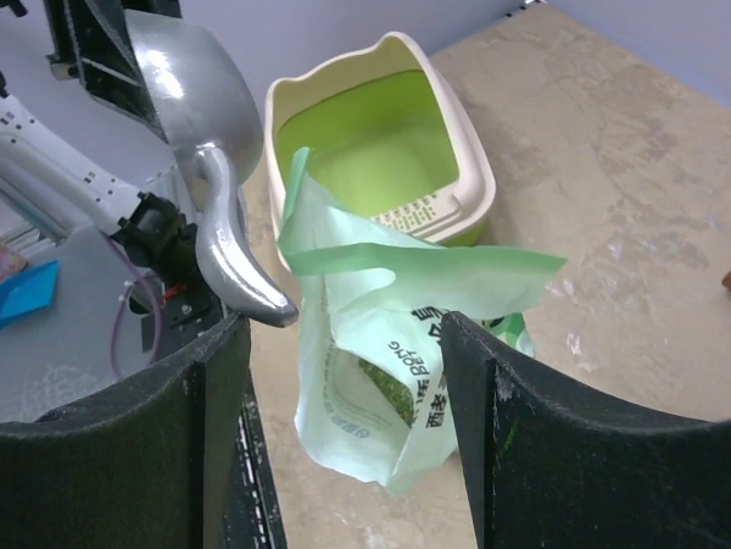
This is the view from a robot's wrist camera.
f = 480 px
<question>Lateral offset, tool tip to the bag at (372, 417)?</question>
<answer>right by 1.8 centimeters</answer>
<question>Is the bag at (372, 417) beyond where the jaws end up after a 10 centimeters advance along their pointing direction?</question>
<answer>nope</answer>
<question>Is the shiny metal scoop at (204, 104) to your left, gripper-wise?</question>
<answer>yep</answer>
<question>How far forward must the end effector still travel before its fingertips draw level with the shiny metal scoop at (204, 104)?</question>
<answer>8.7 centimeters</answer>
